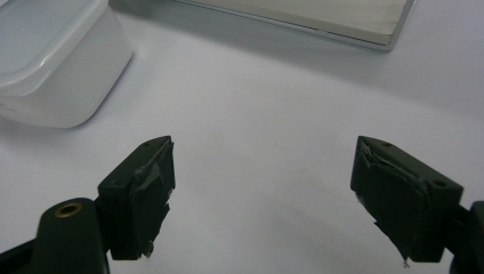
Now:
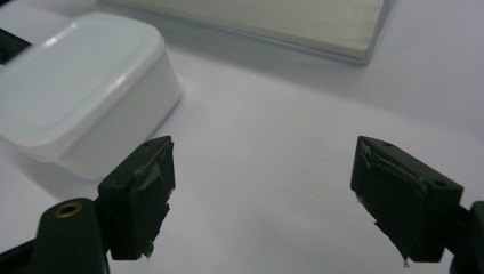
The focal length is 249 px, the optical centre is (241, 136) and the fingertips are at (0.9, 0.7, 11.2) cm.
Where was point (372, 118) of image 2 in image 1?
[393, 108]
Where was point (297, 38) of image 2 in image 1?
[315, 22]
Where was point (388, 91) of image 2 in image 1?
[413, 80]
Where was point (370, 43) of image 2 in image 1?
[395, 28]
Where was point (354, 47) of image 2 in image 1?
[377, 31]
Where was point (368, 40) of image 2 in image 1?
[393, 24]
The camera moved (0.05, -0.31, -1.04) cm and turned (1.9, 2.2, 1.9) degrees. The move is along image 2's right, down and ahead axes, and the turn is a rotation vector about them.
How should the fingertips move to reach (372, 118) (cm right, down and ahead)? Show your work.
Match in image 1: (393, 108)
Lens distortion: small
Without the rotation = (393, 108) rotated by (-1.9, -2.2, -1.9) degrees = (379, 112)
Disparity in x = 379 - 372 = 7 px, too small to triangulate
Depth by eye ~ 19.4 cm
Right of the camera = (x - centre x) * depth / focal length = (372 - 241) * 19.4 / 249 = 10.2 cm
Down from the camera = (y - centre y) * depth / focal length = (118 - 136) * 19.4 / 249 = -1.4 cm
From the fingertips = (right, down, depth) - fingertips = (10.2, -1.4, 19.4) - (0.9, 0.7, 11.2) = (9.3, -2.1, 8.2) cm
If I closed now, would that point be between the fingertips? no
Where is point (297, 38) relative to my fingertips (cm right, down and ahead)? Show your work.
Match in image 1: (315, 22)
Lens distortion: small
Without the rotation = (315, 22) rotated by (-1.9, -2.2, -1.9) degrees = (300, 31)
Disparity in y = 31 - 38 = -7 px, too small to triangulate
Depth by eye ~ 23.8 cm
Right of the camera = (x - centre x) * depth / focal length = (297 - 241) * 23.8 / 249 = 5.4 cm
Down from the camera = (y - centre y) * depth / focal length = (38 - 136) * 23.8 / 249 = -9.4 cm
From the fingertips = (right, down, depth) - fingertips = (5.4, -9.4, 23.8) - (0.9, 0.7, 11.2) = (4.5, -10.1, 12.6) cm
If I closed now, would that point be between the fingertips? no
